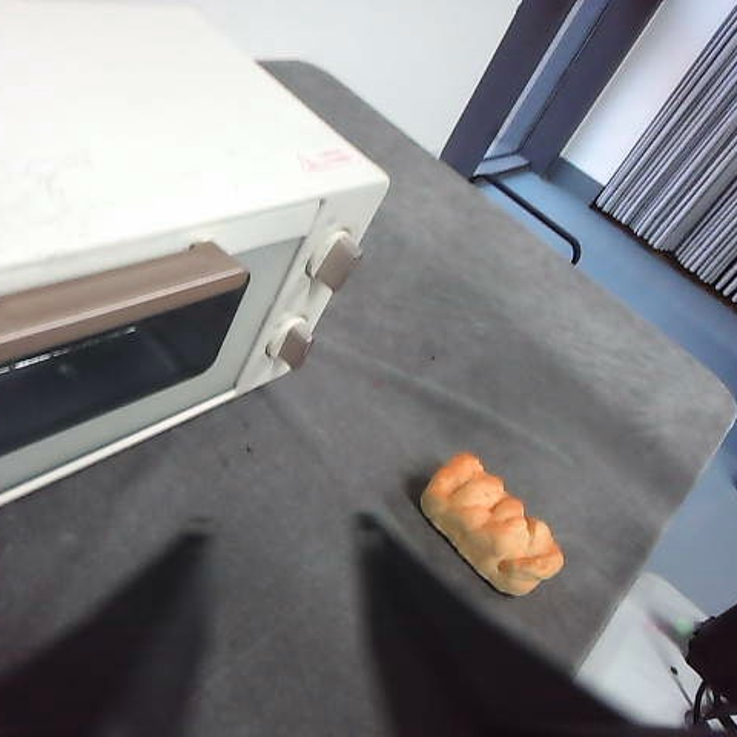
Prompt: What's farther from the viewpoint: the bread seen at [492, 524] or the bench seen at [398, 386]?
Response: The bench.

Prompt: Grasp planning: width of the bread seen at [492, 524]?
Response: 0.059 m.

